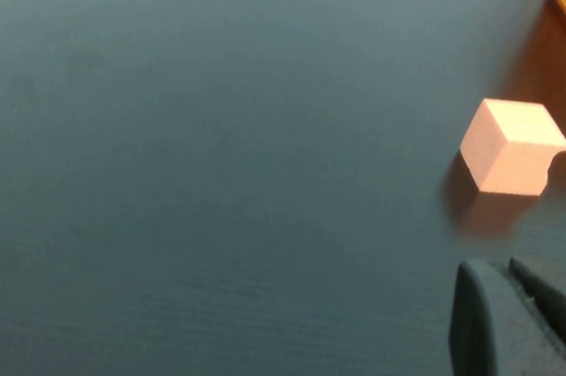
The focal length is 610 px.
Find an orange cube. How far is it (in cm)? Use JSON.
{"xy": [511, 145], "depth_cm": 31.8}
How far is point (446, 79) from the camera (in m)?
0.425
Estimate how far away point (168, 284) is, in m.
0.256
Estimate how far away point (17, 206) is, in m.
0.275
